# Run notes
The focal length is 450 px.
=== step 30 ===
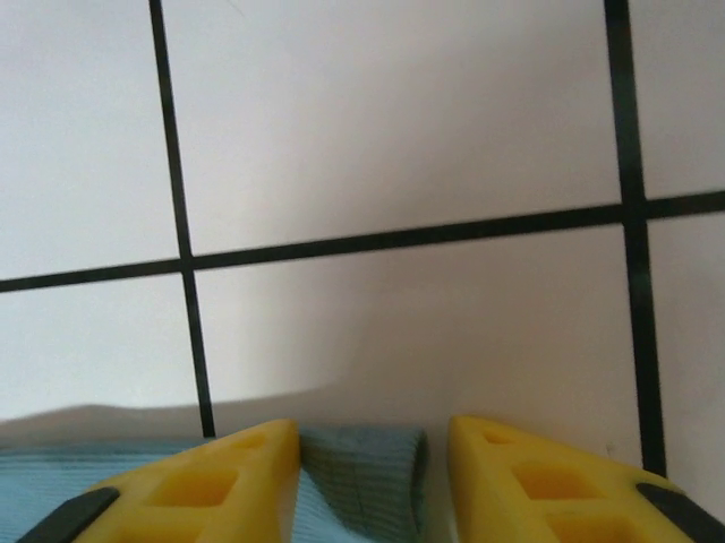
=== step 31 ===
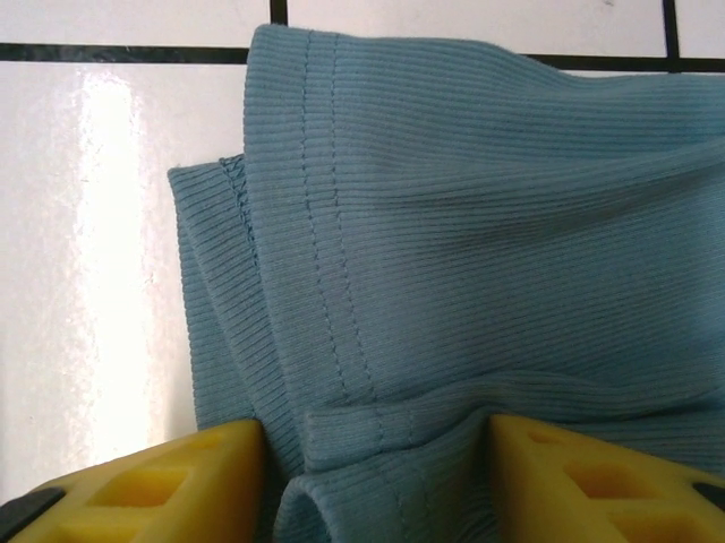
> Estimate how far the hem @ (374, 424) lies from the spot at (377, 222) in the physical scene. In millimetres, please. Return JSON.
{"result_mm": 39}
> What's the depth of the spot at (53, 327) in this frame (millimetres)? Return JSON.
{"result_mm": 92}
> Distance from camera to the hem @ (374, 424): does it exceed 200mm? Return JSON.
{"result": false}
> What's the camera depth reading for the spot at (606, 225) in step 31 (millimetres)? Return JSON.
{"result_mm": 103}
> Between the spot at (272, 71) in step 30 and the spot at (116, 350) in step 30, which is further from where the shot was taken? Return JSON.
{"result": "spot at (116, 350) in step 30"}
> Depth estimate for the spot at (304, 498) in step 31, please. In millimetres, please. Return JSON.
{"result_mm": 77}
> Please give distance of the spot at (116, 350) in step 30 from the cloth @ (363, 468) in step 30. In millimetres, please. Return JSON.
{"result_mm": 79}
